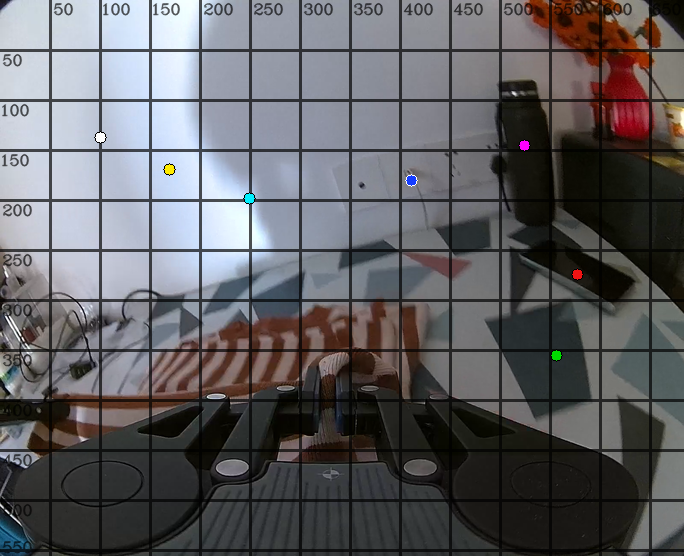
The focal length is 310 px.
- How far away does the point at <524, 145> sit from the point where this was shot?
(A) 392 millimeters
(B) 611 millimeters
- A
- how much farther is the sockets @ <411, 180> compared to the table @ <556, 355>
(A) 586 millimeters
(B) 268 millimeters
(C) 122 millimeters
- B
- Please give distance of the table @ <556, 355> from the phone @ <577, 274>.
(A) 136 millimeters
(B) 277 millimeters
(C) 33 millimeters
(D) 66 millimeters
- A
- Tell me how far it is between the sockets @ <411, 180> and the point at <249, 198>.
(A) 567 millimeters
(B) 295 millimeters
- B
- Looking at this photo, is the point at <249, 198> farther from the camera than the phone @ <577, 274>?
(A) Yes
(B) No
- A
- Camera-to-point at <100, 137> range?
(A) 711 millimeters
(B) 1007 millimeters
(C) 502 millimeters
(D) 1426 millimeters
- C
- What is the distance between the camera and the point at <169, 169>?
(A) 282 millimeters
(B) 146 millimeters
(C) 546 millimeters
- C
